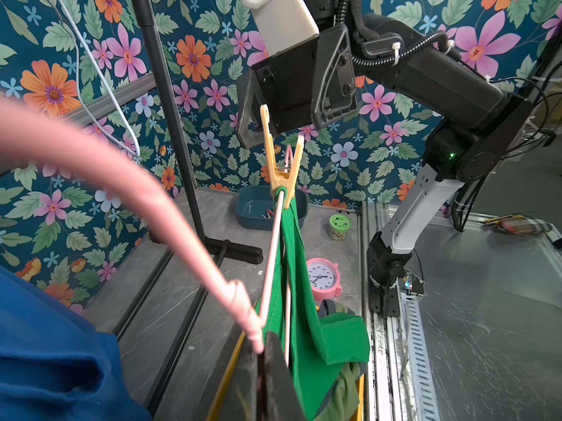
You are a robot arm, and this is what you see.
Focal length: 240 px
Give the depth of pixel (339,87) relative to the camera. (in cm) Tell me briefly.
Roughly 23.6 centimeters from the viewpoint.
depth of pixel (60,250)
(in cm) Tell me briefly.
That's 54.6 centimeters.
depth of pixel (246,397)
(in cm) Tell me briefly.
Roughly 6.1 centimeters from the viewpoint.
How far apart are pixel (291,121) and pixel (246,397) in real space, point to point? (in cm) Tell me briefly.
Straight line: 24.1 centimeters.
